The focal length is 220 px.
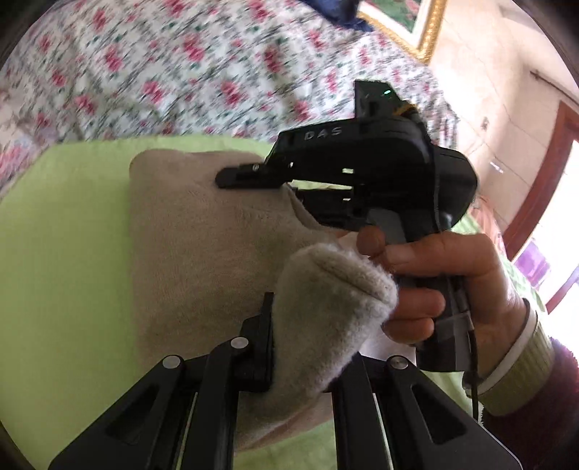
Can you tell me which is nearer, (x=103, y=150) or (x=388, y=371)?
(x=388, y=371)

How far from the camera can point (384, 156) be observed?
96 millimetres

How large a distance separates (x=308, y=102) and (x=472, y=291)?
41.5 cm

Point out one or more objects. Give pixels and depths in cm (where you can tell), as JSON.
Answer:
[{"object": "floral quilt", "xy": [181, 72], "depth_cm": 26.1}, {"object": "lime green sheet", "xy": [66, 253]}, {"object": "beige knit sweater", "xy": [199, 235]}]

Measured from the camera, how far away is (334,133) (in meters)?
0.101

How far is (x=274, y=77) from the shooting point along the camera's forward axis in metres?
0.327

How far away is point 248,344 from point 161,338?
0.077 m

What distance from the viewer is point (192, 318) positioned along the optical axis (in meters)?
0.125

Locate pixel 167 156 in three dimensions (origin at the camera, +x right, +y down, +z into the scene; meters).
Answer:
(-0.123, -0.089, 0.196)

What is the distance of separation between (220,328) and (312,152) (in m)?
0.115

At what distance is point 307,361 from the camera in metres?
0.066

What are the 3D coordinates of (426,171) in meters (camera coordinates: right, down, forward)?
(0.071, -0.035, 0.091)

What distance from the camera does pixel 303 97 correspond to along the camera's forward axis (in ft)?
1.182

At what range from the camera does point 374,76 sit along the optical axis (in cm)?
40.6

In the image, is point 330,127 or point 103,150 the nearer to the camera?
point 330,127

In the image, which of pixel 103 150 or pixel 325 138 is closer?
pixel 325 138

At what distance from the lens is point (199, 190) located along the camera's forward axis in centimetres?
17.5

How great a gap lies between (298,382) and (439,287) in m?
0.089
